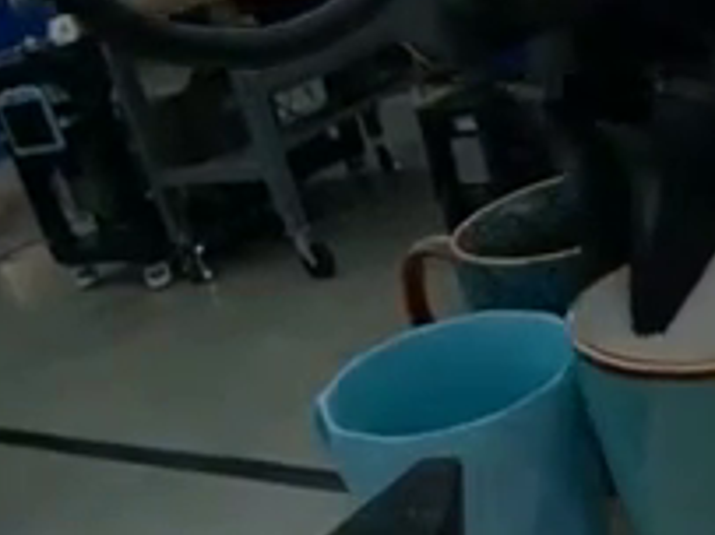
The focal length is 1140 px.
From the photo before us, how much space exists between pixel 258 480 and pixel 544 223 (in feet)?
7.081

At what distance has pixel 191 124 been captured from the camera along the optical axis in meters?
4.069

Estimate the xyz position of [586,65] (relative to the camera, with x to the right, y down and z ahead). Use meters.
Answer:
(0.068, -0.059, 0.332)

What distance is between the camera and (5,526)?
8.924 feet

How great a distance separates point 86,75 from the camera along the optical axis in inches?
161.24

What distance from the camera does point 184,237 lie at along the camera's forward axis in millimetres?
4079

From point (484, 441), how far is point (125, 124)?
3879 mm

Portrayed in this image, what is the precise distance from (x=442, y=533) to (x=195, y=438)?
2827mm

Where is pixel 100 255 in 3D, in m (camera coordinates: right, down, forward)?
(-0.932, -0.039, 4.401)

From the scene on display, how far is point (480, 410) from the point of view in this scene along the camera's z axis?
1.314 feet

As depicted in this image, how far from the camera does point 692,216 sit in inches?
12.45

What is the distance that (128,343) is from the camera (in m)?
3.724

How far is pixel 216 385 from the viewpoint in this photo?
315.2cm

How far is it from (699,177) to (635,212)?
23mm

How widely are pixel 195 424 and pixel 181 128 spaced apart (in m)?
1.435

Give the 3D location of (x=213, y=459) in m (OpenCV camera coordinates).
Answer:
(-0.327, 0.450, 2.713)

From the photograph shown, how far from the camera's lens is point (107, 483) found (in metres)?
2.775
